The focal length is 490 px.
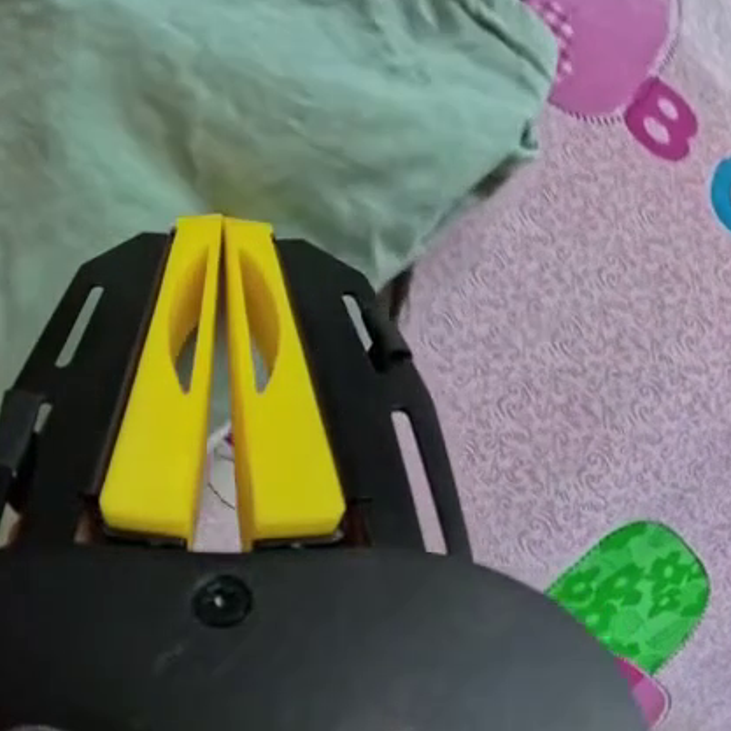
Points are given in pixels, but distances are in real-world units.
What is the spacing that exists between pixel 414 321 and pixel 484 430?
0.074 metres

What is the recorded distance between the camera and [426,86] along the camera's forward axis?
0.681ft

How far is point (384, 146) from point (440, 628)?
7.59 inches

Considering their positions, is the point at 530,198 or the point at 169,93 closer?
the point at 169,93

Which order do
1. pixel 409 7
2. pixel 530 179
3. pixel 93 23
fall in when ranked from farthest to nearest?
pixel 530 179 > pixel 409 7 > pixel 93 23

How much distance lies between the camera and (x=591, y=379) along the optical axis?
0.288m

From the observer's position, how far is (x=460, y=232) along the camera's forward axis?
11.14 inches

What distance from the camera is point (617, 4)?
263 mm

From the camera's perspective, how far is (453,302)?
28.9cm

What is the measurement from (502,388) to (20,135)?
29.2 centimetres

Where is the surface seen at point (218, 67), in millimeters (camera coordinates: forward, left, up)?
(182, 59, 129)

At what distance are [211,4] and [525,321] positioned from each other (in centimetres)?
23.8

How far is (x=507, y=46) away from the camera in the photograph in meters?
0.218

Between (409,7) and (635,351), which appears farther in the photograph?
(635,351)

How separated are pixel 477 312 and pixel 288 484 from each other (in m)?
0.235

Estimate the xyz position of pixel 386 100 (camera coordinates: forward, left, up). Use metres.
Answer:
(0.202, -0.015, 0.114)

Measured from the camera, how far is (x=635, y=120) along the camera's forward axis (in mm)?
274

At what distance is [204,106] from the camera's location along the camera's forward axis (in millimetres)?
185

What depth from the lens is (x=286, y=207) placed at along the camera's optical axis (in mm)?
207

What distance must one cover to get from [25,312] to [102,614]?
20.8 centimetres

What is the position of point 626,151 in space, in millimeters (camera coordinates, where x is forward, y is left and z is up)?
(276, -169, 115)

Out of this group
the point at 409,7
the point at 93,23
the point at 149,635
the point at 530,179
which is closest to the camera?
the point at 149,635
